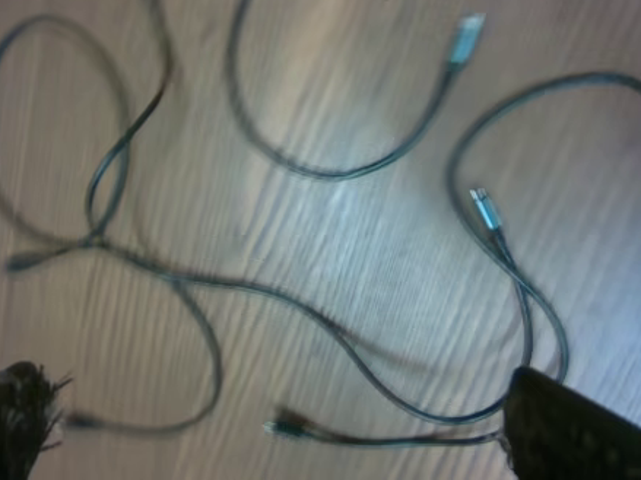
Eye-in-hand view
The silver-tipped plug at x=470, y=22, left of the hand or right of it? right
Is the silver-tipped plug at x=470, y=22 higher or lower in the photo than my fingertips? higher
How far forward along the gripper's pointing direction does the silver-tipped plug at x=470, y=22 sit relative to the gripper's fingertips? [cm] about 23.7 centimeters
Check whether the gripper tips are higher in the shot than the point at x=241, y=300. no
